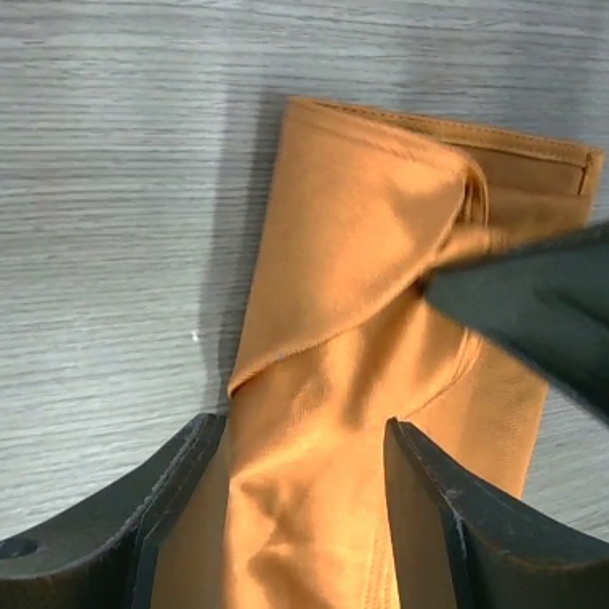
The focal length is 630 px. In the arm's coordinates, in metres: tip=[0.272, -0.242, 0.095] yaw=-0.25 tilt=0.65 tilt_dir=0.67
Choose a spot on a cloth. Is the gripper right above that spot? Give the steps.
Cloth: pixel (383, 197)
Going straight down, the gripper lands at: (208, 330)
Gap right in the picture ≈ 0.049 m
Gap up in the picture ≈ 0.047 m
Picture right, in the arm's axes = (cos(yaw), sin(yaw)) = (cos(-0.25), sin(-0.25)) = (0.969, -0.247)
Picture up, in the arm's axes = (-sin(yaw), cos(yaw)) = (0.247, 0.969)
Move = gap right × picture right + gap up × picture up = 0.049 × (0.969, -0.247) + 0.047 × (0.247, 0.969) = (0.059, 0.033) m
New position = tip + move = (0.272, -0.242) + (0.059, 0.033) = (0.331, -0.209) m
Distance to move = √(0.059² + 0.033²) = 0.068 m
Lined up (within 0.02 m)? 0.068 ≥ 0.02, so no
